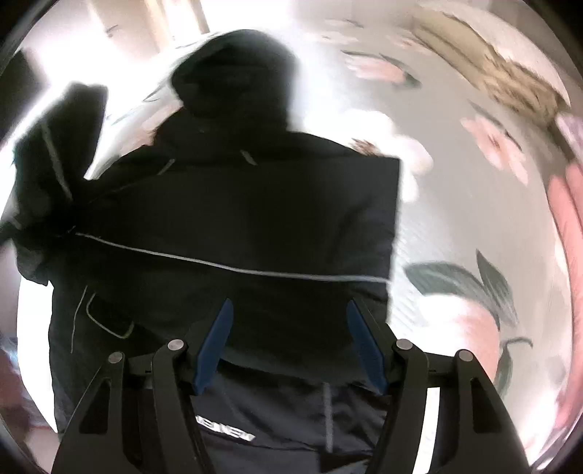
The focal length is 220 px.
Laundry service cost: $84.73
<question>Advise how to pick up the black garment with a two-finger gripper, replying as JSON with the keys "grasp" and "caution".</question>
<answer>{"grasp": "pinch a raised fold or an edge of the fabric and lift slowly", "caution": "avoid catching the floral cover underneath"}</answer>
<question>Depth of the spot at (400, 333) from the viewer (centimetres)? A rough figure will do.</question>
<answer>roughly 22 cm</answer>
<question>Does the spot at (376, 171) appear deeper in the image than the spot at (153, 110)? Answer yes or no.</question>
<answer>no</answer>
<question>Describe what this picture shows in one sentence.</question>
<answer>A black garment with pale trim lines lies spread out on a pale floral cover, with two dark gripper fingers reaching in from the bottom edge.</answer>
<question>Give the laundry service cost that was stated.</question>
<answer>The laundry service cost is $84.73.</answer>
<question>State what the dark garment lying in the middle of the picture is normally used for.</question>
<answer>It is normally worn on the upper body for warmth and cover.</answer>
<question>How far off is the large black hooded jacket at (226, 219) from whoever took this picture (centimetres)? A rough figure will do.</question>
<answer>roughly 25 cm</answer>
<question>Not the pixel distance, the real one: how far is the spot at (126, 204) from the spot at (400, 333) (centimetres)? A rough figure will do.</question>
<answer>roughly 41 cm</answer>
